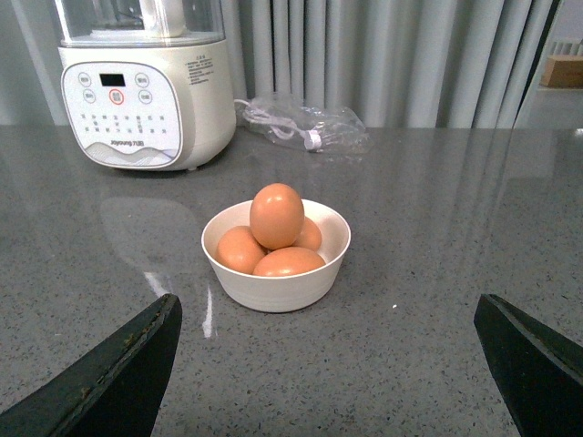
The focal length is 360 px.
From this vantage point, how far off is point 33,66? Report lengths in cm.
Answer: 70.1
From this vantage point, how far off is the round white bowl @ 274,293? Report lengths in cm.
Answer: 25.5
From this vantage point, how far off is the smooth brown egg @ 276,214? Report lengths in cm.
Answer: 26.7
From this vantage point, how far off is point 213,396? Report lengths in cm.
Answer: 22.1
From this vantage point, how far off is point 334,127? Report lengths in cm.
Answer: 57.6
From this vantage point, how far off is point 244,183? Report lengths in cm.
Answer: 48.6
